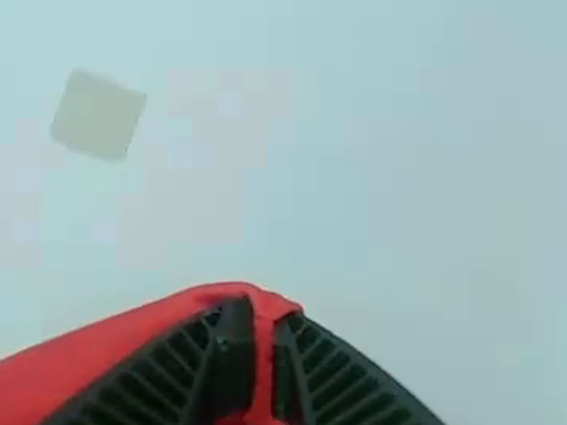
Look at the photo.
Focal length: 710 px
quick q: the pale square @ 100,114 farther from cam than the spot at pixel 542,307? No
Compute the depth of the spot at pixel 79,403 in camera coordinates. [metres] 0.099 metres
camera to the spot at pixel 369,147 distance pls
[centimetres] 55.2 centimetres
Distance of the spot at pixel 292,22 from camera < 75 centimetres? Yes
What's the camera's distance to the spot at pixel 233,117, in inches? 20.9 inches
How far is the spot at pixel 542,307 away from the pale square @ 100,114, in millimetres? 397 millimetres
